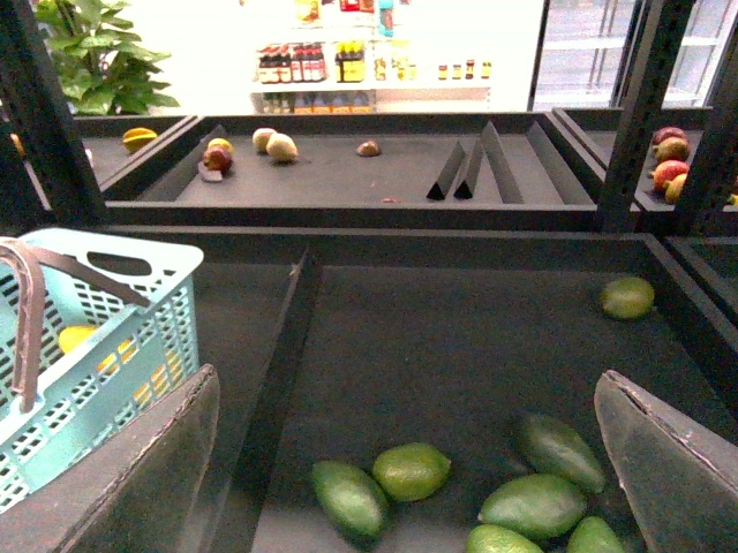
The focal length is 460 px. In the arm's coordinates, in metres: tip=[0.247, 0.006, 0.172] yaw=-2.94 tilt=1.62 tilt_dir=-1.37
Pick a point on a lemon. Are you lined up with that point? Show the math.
Lemon: pixel (411, 471)
Where the gripper would land if lowered vertically: below the picture
Error right in the picture ≈ 0.026 m
Error up in the picture ≈ 0.260 m
Picture right, in the arm's axes = (cos(yaw), sin(yaw)) = (cos(-2.94), sin(-2.94)) = (-0.980, -0.200)
Picture up, in the arm's axes = (-sin(yaw), cos(yaw)) = (0.200, -0.980)
Move = error right × picture right + error up × picture up = 0.026 × (-0.980, -0.200) + 0.260 × (0.200, -0.980) = (0.027, -0.260) m
Goal = tip + move = (0.247, 0.006) + (0.027, -0.260) = (0.274, -0.254) m
Length of the move = √(0.027² + (-0.260)²) = 0.261 m
Lined up (within 0.02 m)? 0.261 ≥ 0.02, so no
